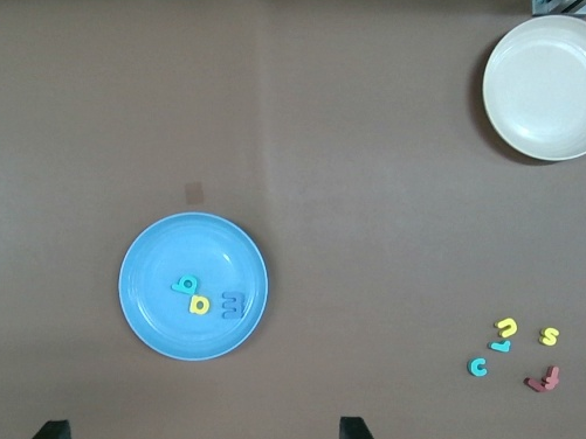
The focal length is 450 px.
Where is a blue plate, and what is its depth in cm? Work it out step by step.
Position in the image: (192, 279)
Endpoints: (119, 286), (267, 286)
Span in the image = 267 − 119 = 148 px
Real span ≈ 19.7 cm
Distance = focal length × real span ÷ span in the image = 450 × 19.7 ÷ 148 = 59.9 cm
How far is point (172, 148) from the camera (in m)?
0.627
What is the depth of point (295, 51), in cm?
62.9
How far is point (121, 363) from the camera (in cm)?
62.8
